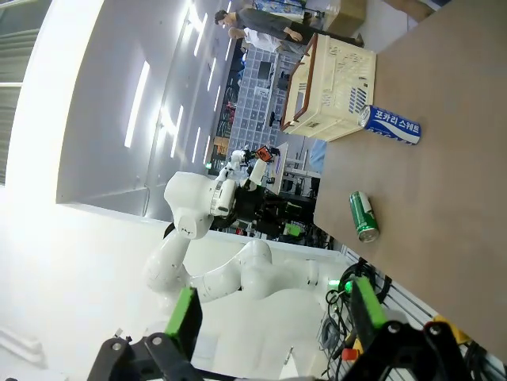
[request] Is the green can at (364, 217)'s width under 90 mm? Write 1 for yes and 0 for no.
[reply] 1
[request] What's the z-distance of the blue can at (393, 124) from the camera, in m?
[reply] 0.487 m
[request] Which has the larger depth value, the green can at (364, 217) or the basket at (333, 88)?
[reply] the basket
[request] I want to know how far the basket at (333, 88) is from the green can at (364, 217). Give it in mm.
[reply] 360 mm
